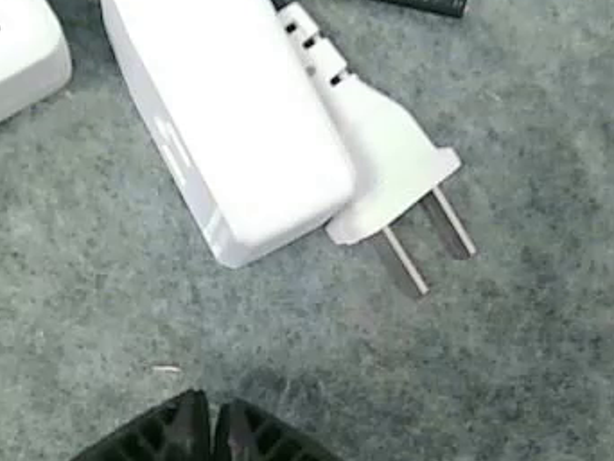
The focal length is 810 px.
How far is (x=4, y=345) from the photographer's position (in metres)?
0.13

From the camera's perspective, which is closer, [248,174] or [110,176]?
[248,174]

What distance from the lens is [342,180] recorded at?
119mm

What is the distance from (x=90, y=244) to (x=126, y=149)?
0.71 inches

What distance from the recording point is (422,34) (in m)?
0.16

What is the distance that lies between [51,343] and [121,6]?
0.183ft

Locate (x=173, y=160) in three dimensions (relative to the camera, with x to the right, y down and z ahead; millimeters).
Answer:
(-22, -11, 132)

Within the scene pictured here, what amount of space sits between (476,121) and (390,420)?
5.9 centimetres

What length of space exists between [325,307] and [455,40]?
5.8cm

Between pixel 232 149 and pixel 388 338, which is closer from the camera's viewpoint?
pixel 232 149

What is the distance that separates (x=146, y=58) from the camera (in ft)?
0.39

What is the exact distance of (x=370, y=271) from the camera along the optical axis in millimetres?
149

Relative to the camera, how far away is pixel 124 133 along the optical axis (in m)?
0.14

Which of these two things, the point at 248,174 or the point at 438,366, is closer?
the point at 248,174

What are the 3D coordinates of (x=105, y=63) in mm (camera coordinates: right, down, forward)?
(-35, -29, 144)

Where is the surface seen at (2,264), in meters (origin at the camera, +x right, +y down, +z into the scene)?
(-0.051, 0.006, 0.134)

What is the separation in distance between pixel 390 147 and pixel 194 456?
59 millimetres

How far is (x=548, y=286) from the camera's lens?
0.513ft

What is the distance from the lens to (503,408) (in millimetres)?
150

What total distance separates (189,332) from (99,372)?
17 mm

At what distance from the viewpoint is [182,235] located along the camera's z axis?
142mm
